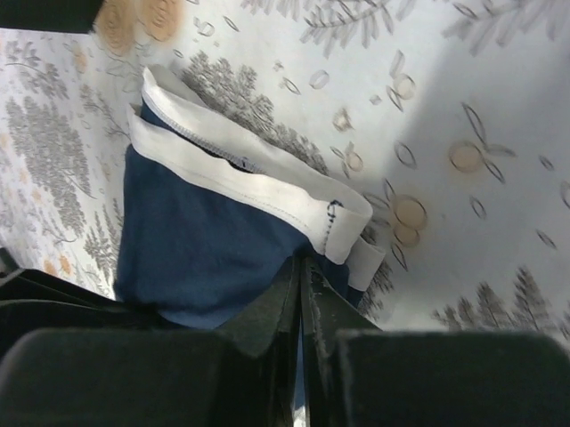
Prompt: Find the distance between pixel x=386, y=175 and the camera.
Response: about 0.121 m

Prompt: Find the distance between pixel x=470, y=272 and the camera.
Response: about 0.110 m

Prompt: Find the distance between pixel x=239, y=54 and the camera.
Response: about 0.148 m

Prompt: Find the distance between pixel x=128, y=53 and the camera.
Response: about 0.198 m

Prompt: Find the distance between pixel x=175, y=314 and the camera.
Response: about 0.211 m

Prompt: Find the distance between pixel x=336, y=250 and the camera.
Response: about 0.130 m

